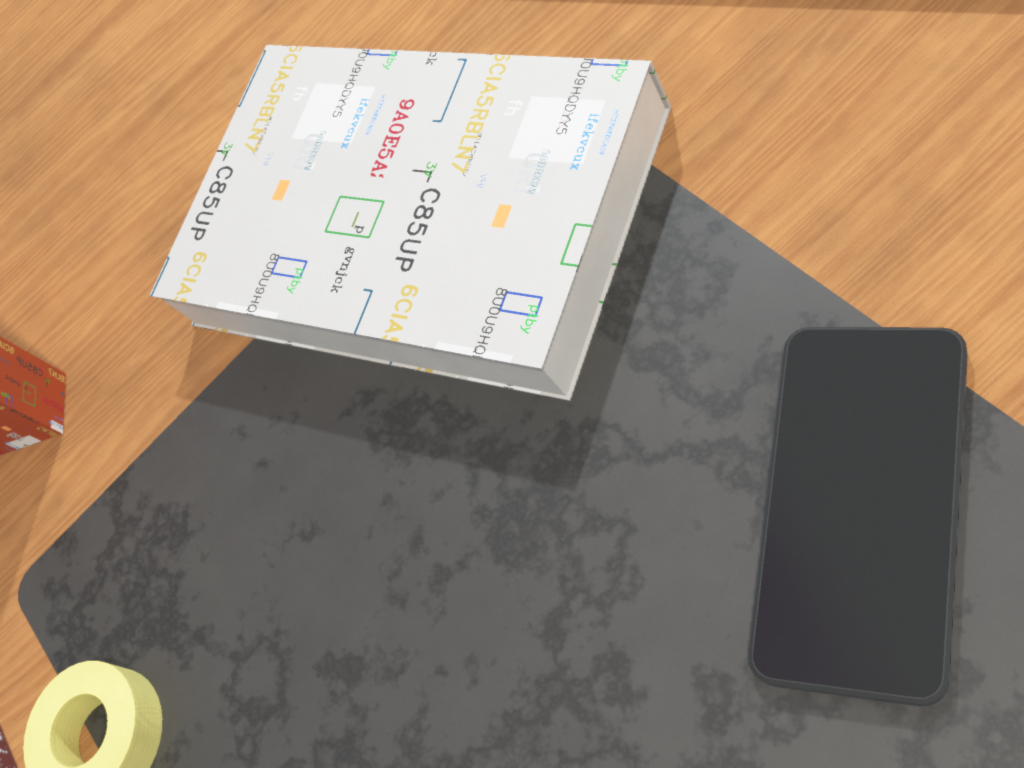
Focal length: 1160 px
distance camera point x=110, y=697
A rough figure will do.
~52 centimetres

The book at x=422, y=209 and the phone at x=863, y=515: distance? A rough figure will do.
~24 centimetres

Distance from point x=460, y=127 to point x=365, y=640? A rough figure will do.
~24 centimetres

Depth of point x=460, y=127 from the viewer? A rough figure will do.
~55 centimetres

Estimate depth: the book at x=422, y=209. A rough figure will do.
~54 centimetres

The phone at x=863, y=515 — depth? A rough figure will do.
~43 centimetres

